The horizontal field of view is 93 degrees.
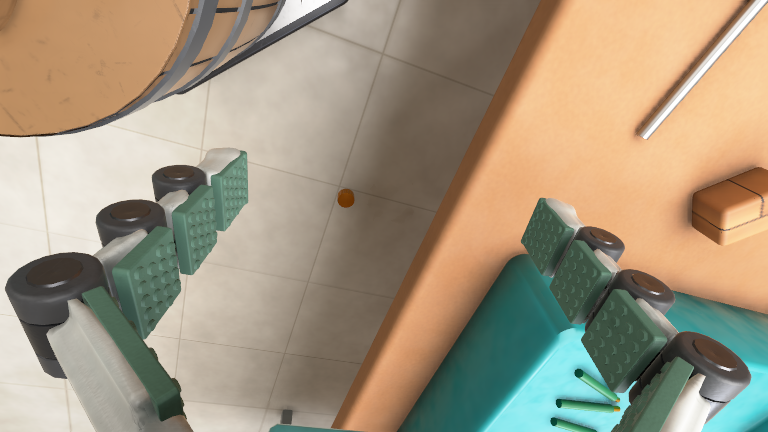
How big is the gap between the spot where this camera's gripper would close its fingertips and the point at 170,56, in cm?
25.4

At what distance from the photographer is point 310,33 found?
37.23 inches

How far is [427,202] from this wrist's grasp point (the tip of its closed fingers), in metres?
1.113

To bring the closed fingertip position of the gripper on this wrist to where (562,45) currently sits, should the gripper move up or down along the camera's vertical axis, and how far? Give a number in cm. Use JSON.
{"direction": "up", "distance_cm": 14.0}

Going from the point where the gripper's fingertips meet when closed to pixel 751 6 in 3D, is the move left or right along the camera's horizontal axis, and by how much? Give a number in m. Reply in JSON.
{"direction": "right", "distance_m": 0.304}

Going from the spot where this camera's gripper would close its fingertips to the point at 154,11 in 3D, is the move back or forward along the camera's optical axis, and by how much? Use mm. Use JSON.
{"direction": "forward", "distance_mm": 123}

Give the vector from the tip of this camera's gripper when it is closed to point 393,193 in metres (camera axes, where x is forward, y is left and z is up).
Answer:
(1.070, -0.028, 0.068)

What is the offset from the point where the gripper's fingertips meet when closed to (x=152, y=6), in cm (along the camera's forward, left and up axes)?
(12.1, 17.5, 14.8)

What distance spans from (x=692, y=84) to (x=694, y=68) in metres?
0.014

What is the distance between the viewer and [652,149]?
0.378 meters

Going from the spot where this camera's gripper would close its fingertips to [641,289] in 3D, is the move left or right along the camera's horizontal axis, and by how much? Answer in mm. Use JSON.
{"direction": "right", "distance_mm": 68}

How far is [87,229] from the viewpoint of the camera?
1173 mm

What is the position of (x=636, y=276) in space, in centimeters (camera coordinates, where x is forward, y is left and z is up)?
(10.6, -7.4, -1.8)

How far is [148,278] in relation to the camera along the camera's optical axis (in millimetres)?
85

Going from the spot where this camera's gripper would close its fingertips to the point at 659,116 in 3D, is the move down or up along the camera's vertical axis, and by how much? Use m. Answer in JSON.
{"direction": "up", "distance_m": 0.088}

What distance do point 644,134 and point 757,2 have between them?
124 millimetres

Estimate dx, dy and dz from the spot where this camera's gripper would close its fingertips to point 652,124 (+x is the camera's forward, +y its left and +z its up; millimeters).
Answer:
(202, -255, 81)

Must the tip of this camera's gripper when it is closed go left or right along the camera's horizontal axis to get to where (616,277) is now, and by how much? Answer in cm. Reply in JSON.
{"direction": "right", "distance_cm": 6.6}

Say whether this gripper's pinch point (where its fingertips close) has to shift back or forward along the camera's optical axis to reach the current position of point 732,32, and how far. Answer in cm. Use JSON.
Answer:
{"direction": "forward", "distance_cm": 16.4}
